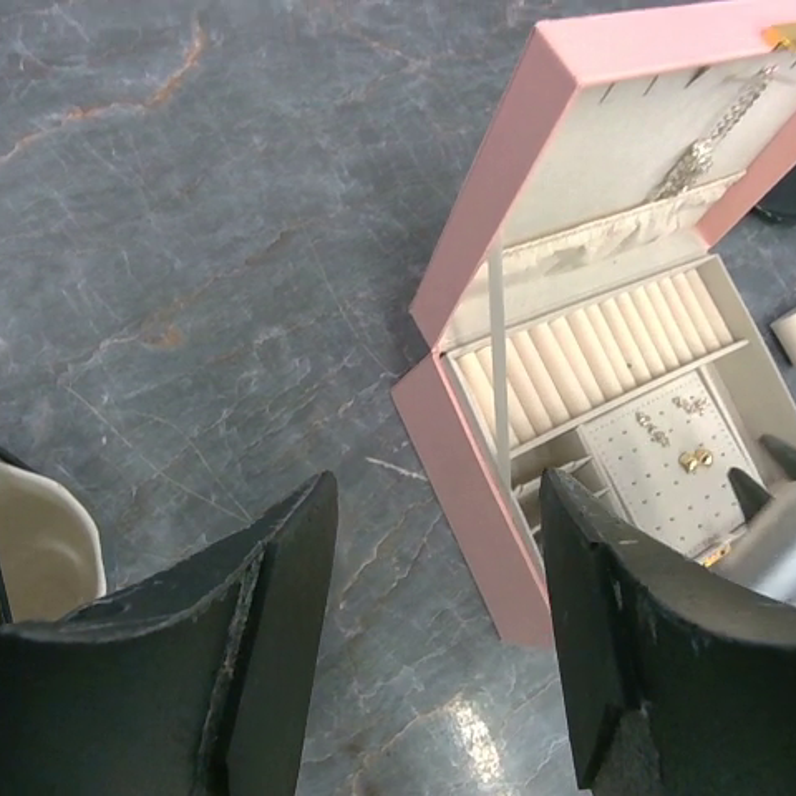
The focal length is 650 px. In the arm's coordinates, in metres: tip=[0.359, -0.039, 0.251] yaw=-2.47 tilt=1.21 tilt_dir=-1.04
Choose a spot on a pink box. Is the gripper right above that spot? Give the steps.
Pink box: pixel (644, 125)
Where the gripper would land: (294, 556)
Gap right in the image ≈ 0.117 m
Gap up in the image ≈ 0.174 m
Image right, in the arm's axes = (cos(yaw), sin(yaw)) = (cos(-2.47), sin(-2.47)) = (-0.783, -0.622)
Image up, in the arm's axes = (-sin(yaw), cos(yaw)) = (0.622, -0.783)
Move = gap right × image right + gap up × image up = 0.117 × (-0.783, -0.622) + 0.174 × (0.622, -0.783) = (0.017, -0.209) m
Target = tip + move = (0.359, -0.039) + (0.017, -0.209) = (0.376, -0.248) m
Length of the move = √(0.017² + (-0.209)²) = 0.210 m
Lined up (within 0.02 m)? 0.210 ≥ 0.02, so no
